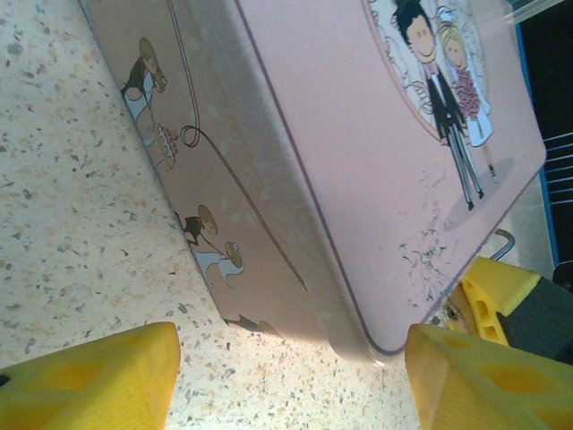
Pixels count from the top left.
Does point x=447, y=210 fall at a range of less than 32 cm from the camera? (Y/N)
Y

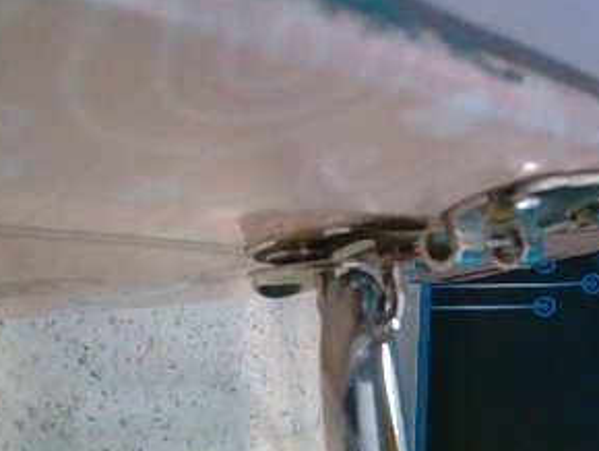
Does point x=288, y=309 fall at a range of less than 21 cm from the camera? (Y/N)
N

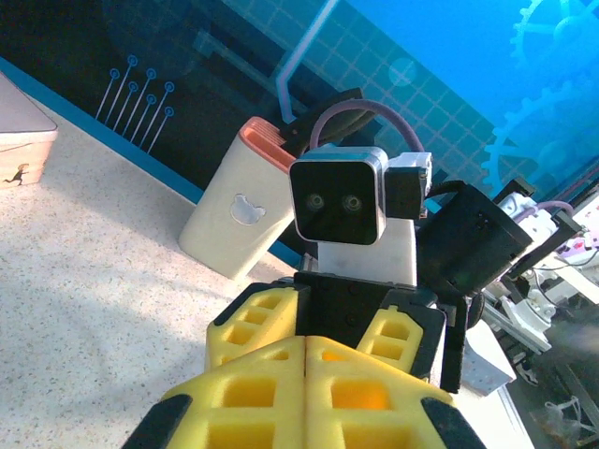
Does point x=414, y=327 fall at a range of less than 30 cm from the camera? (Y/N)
Y

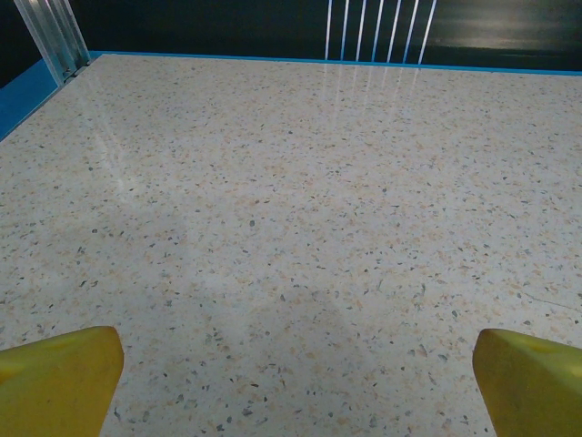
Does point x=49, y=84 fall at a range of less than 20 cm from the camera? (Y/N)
N

